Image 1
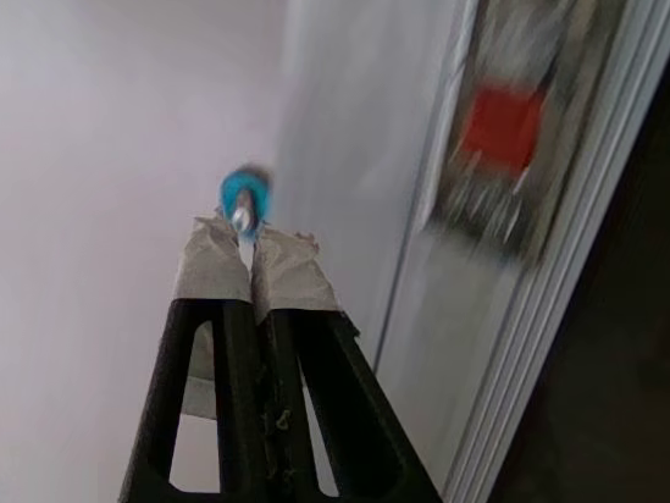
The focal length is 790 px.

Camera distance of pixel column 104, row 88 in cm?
55.0 cm
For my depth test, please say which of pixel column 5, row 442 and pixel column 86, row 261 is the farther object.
pixel column 5, row 442
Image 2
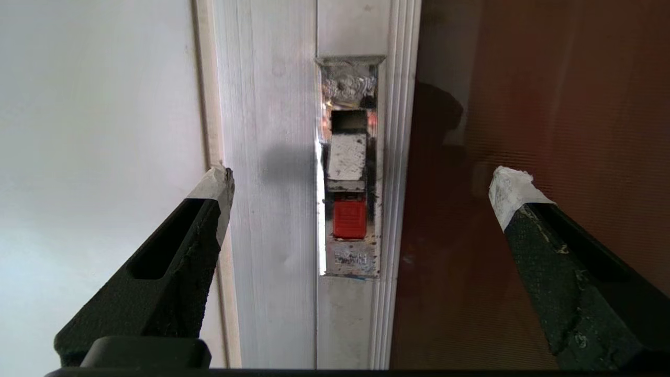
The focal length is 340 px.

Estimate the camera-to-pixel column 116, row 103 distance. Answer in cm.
34.9 cm
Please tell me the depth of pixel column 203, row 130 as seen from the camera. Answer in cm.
34.5 cm
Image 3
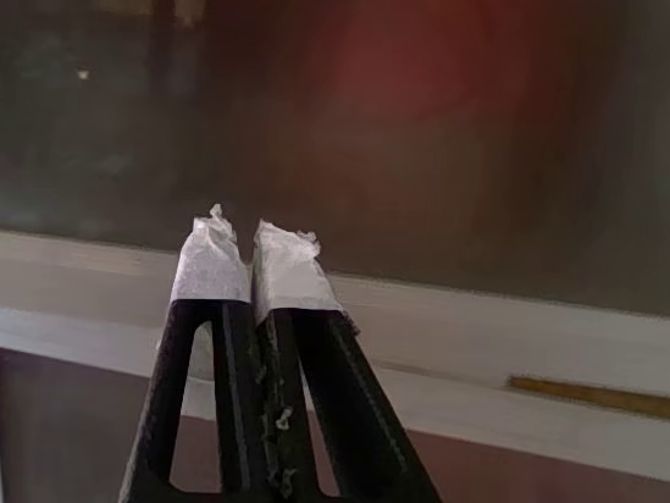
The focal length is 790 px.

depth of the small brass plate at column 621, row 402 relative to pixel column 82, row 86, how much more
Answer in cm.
4.8 cm
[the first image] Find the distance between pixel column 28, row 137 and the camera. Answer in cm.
63.6 cm
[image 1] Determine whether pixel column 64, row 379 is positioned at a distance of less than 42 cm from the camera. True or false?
false
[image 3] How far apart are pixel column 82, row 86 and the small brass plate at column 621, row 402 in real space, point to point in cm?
24.6 cm
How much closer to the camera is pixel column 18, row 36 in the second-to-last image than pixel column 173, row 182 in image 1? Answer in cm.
20.6 cm
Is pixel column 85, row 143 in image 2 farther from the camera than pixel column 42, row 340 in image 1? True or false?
false
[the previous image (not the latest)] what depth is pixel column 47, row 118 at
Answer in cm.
36.2 cm
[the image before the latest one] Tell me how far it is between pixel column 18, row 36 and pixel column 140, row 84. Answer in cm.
13.2 cm
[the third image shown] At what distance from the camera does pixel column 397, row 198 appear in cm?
31.6 cm
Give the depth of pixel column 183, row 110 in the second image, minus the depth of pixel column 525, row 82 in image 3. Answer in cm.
5.5 cm
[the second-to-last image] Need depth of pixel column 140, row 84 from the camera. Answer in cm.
34.0 cm
